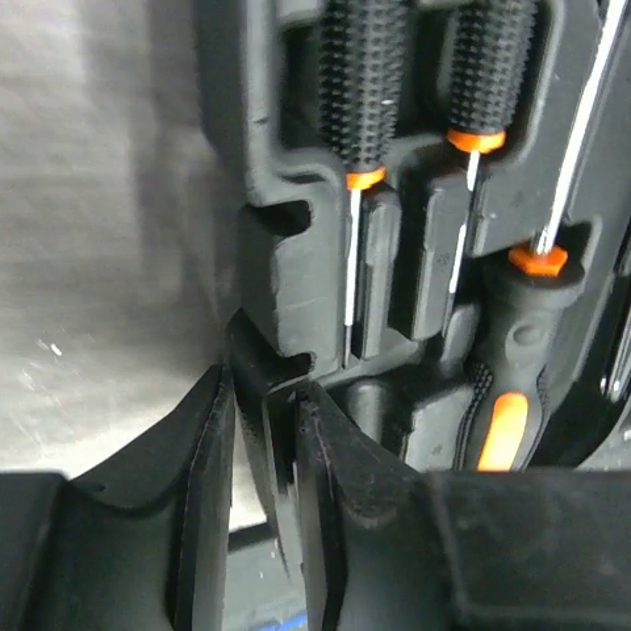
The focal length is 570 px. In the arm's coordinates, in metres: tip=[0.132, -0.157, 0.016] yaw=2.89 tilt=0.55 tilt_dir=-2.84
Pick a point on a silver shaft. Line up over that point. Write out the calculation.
Silver shaft: pixel (617, 375)
Spot straight below the gripper: (262, 386)
Gap right in the picture ≈ 0.122 m
Gap up in the picture ≈ -0.025 m
Picture right, in the arm's axes = (cos(yaw), sin(yaw)) = (cos(2.89), sin(2.89)) = (-0.969, 0.249)
Picture up, in the arm's axes = (-sin(yaw), cos(yaw)) = (-0.249, -0.969)
Move = gap right × picture right + gap up × picture up = 0.122 × (-0.969, 0.249) + (-0.025) × (-0.249, -0.969) = (-0.112, 0.055) m
New position = tip + move = (0.132, -0.157) + (-0.112, 0.055) = (0.020, -0.102) m
Length of the move = √((-0.112)² + 0.055²) = 0.125 m
Lined up to begin with (within 0.02 m)? 0.125 ≥ 0.02, so no
